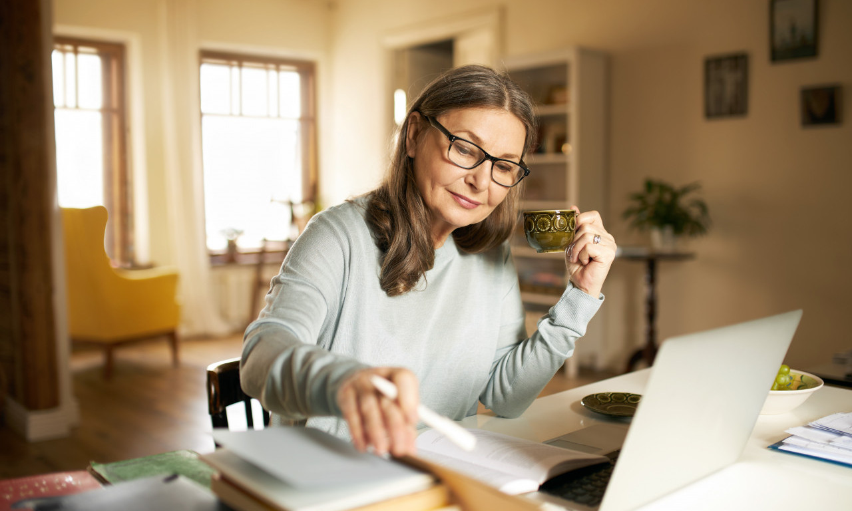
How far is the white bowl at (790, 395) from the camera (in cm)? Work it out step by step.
Edges: (768, 415), (810, 373)
Real size ~ 10.0 cm
Apparent size = sqrt((810 - 768)**2 + (415 - 373)**2) = 59 px
Focal length ~ 700 px
Depth = focal length * real size / apparent size = 700 * 10.0 / 59 = 118.6 cm
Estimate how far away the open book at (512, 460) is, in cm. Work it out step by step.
Edges: (427, 428), (597, 464)
Real size ~ 22.4 cm
Apparent size = sqrt((597 - 427)**2 + (464 - 428)**2) = 174 px
Depth = focal length * real size / apparent size = 700 * 22.4 / 174 = 90.1 cm
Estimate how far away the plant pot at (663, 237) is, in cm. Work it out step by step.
Edges: (667, 225), (667, 253)
Real size ~ 15.3 cm
Apparent size = 253 - 225 = 28 px
Depth = focal length * real size / apparent size = 700 * 15.3 / 28 = 382.5 cm
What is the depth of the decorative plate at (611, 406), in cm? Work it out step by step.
Edges: (581, 402), (637, 406)
Real size ~ 10.0 cm
Apparent size = sqrt((637 - 581)**2 + (406 - 402)**2) = 56 px
Depth = focal length * real size / apparent size = 700 * 10.0 / 56 = 125.0 cm
